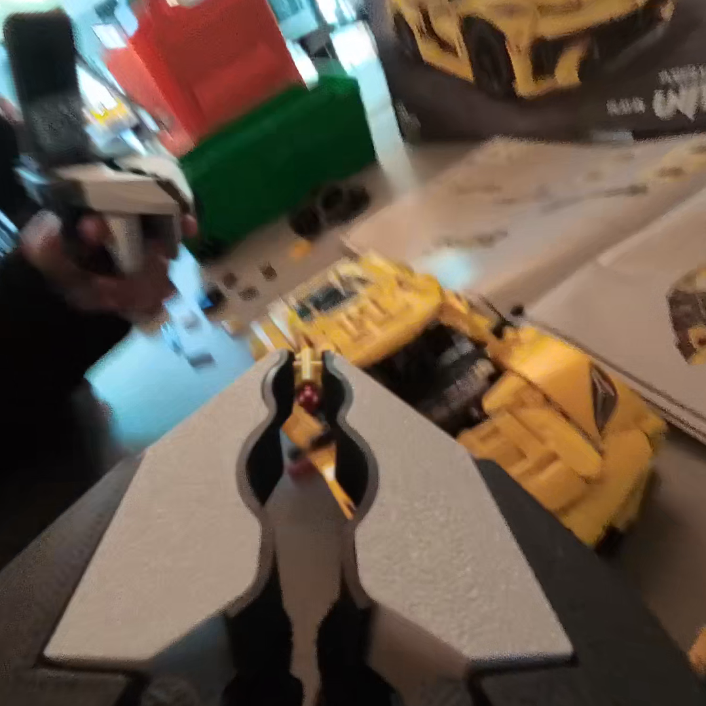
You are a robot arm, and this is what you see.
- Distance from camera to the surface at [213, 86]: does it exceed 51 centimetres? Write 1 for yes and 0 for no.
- 1
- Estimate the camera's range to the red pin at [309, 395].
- 13.8 centimetres.
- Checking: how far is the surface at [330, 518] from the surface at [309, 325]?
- 10.7 centimetres.
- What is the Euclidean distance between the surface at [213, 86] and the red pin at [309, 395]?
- 115.3 centimetres.
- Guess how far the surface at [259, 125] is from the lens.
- 82.4 centimetres.
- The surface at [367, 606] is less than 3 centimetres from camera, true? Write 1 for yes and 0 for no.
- 0
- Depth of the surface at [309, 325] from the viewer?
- 29.9 centimetres.
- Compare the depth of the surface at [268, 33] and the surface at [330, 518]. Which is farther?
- The surface at [268, 33].
